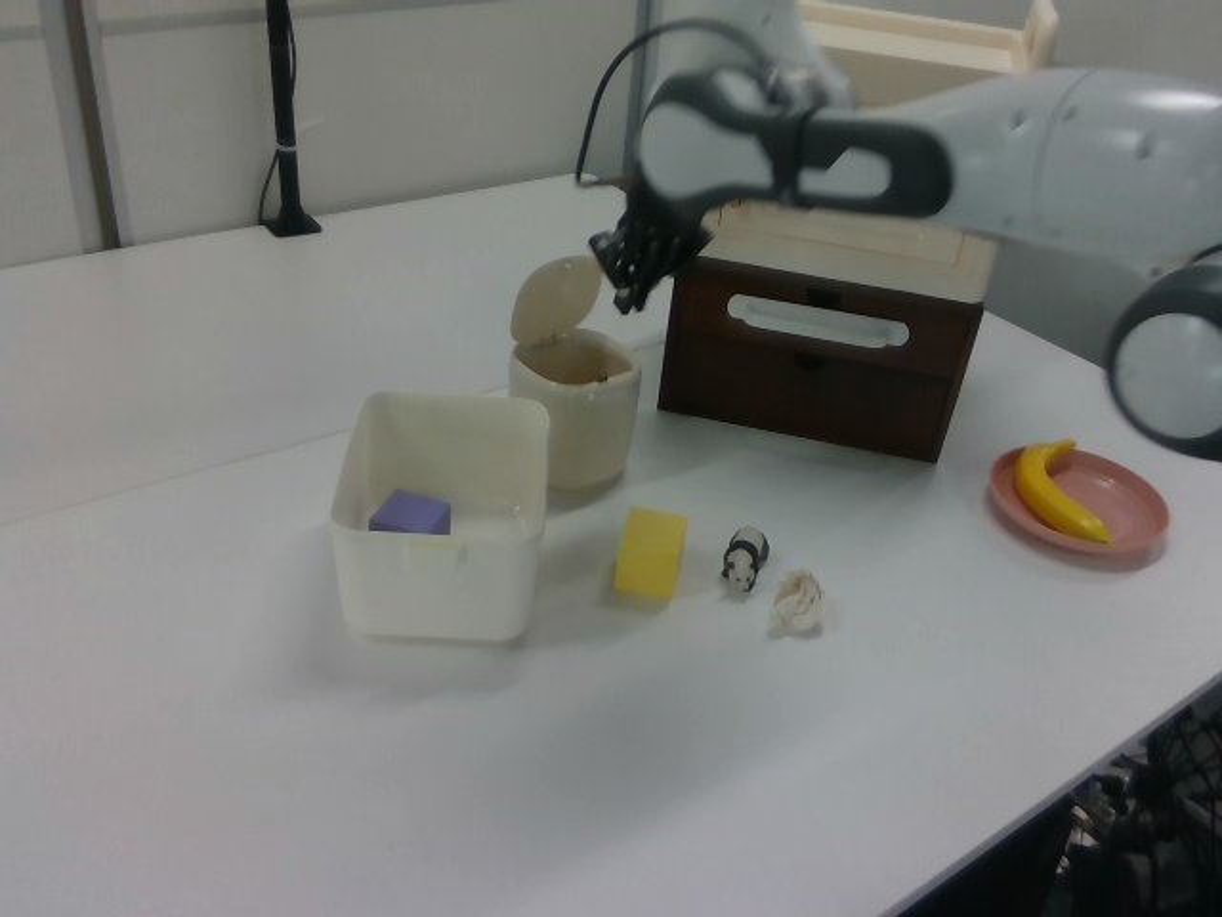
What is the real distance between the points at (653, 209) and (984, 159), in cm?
36.9
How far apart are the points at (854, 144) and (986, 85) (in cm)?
8.8
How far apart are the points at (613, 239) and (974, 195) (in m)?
0.406
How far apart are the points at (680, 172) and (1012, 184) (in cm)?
23.8
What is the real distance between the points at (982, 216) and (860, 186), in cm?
7.9
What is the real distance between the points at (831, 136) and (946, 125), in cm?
7.4
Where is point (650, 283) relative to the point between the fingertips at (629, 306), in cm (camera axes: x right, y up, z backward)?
2.0, 1.9, 2.5
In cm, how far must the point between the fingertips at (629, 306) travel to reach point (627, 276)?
5.7
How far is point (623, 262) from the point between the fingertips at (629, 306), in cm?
6.0
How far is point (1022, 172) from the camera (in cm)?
69.9
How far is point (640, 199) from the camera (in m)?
1.029
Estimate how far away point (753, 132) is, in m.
0.792
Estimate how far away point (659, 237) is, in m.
1.076
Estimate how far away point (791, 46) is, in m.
0.874
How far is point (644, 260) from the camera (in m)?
1.082
